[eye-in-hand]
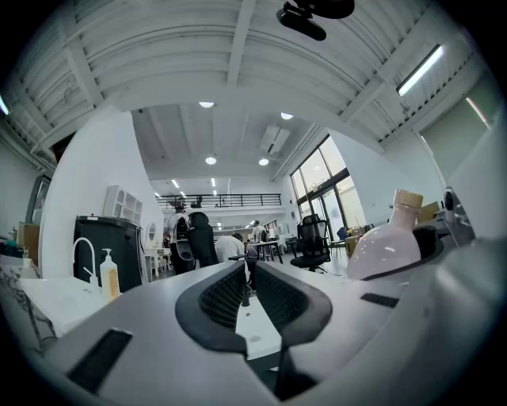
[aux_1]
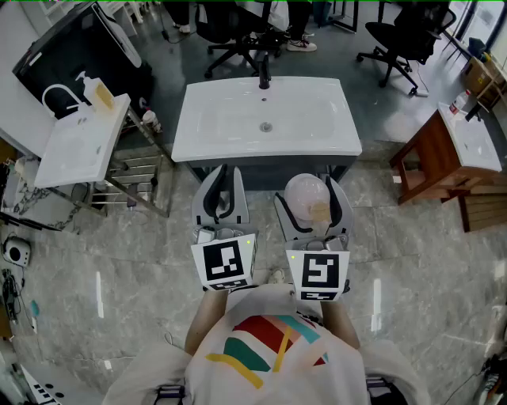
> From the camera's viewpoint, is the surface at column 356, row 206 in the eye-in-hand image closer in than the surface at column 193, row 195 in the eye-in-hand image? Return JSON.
{"estimate": true}
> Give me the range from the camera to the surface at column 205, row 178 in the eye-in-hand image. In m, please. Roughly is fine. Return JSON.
{"estimate_m": 6.7}
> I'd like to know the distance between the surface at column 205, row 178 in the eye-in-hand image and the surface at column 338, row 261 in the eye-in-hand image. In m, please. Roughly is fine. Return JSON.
{"estimate_m": 7.1}
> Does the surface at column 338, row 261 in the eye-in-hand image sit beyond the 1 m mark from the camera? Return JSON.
{"estimate": true}
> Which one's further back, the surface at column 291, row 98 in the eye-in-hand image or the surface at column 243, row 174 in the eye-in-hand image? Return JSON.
{"estimate": "surface at column 243, row 174 in the eye-in-hand image"}
